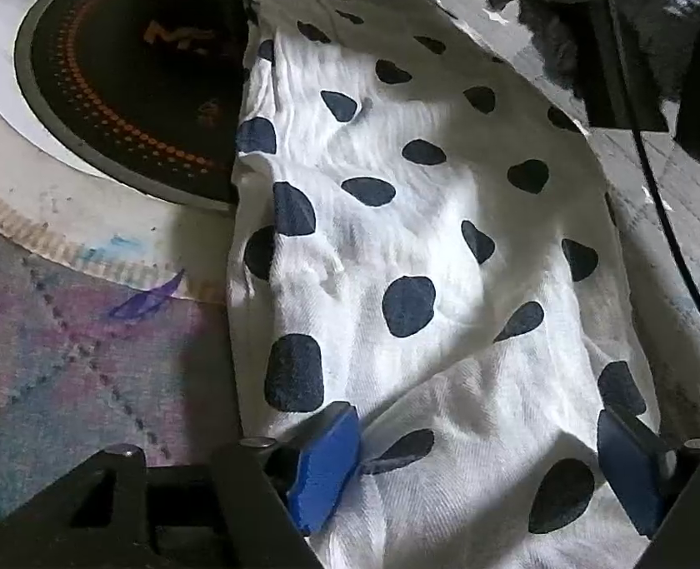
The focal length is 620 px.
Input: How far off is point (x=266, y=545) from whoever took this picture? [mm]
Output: Its depth is about 72 millimeters.
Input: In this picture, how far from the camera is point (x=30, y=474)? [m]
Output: It's roughly 0.140 meters from the lens.
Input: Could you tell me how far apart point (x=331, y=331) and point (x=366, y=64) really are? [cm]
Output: My estimate is 18.1 centimeters.
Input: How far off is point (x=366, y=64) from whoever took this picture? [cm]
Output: Somewhere near 30.6 centimeters.
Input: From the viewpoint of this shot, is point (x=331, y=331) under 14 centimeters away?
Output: no
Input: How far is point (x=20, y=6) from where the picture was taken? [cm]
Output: Estimated at 26.4 centimeters.
